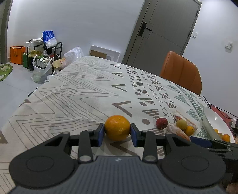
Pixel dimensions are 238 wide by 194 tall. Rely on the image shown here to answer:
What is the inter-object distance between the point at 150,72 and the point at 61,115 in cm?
175.9

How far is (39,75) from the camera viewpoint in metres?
1.23

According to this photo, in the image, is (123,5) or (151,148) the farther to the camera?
(123,5)

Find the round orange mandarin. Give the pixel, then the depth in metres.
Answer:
(117,127), 0.136 metres

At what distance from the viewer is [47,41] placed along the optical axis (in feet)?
3.98

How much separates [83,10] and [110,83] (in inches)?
62.93

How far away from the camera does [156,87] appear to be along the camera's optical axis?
38.0 cm

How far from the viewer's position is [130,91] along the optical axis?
295mm

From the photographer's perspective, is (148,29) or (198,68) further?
(148,29)

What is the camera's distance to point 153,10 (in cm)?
116.8

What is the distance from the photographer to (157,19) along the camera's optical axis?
1245 mm

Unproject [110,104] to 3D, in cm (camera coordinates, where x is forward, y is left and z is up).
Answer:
(21.9, 1.5, -1.0)

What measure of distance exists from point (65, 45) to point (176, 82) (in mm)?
1633

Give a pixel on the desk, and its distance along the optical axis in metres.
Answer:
[77, 95], 0.212 metres

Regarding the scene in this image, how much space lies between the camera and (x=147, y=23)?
4.245 ft

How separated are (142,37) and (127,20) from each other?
33.9 cm

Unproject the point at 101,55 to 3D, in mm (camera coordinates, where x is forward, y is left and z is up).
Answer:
(1549, 242, 662)

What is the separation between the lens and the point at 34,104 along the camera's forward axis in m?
0.15
